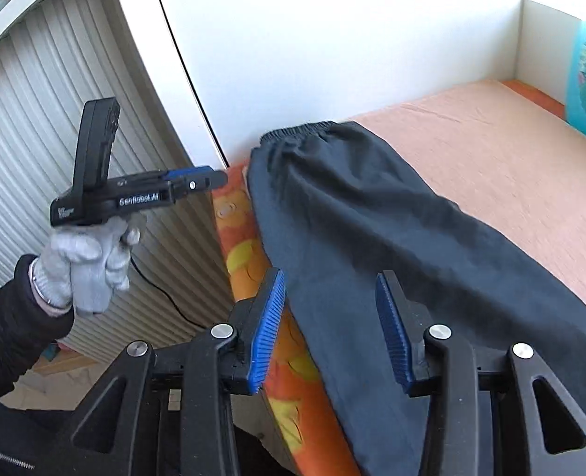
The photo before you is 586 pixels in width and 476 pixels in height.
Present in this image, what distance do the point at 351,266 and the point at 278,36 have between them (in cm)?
27.5

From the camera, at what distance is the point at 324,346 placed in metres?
0.196

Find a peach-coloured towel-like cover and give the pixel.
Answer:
(536, 171)

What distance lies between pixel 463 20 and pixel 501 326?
17.99 inches

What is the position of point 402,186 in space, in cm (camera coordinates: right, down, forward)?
(10.3, -4.8, 25.5)

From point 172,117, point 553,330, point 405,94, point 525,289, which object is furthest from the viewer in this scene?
point 405,94

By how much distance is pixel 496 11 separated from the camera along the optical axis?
29.1cm

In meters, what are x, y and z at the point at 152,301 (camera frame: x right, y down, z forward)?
(-0.420, 0.197, 0.777)

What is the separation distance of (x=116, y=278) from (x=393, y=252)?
10.38 inches

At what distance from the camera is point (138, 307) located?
0.773 m

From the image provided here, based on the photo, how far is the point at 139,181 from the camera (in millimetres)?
217

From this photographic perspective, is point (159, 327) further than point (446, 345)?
Yes

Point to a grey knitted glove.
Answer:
(50, 272)

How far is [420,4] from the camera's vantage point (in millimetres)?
279

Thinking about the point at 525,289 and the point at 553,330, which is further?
the point at 525,289

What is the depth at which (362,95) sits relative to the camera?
375 mm

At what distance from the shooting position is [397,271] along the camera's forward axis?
217 millimetres

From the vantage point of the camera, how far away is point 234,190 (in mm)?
349

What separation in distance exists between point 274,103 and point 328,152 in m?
0.116
